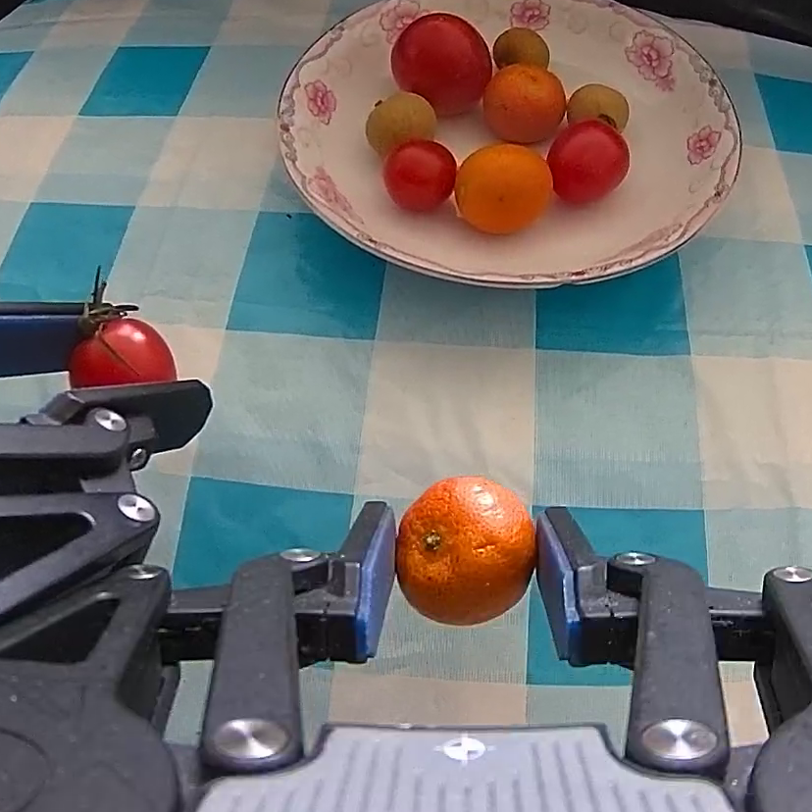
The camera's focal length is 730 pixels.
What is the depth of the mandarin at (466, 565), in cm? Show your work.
Physical size ≈ 2.9 cm
Endpoints: (466, 476), (466, 626)
Apparent size = 626 - 476 = 150 px
Distance from the camera = focal length × physical size / apparent size = 730 × 2.9 / 150 = 14.1 cm
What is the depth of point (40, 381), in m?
0.235
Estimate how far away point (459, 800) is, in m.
0.051
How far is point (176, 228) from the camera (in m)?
0.272
